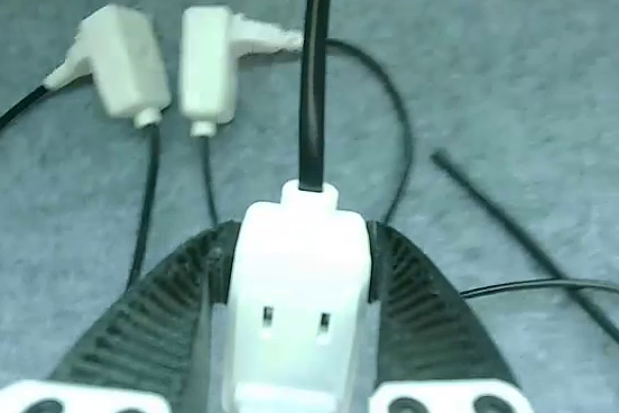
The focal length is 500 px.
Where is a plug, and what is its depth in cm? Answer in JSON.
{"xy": [116, 49], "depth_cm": 24.9}
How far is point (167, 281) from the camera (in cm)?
10.3
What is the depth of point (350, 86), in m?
0.249
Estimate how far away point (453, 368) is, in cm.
8.4
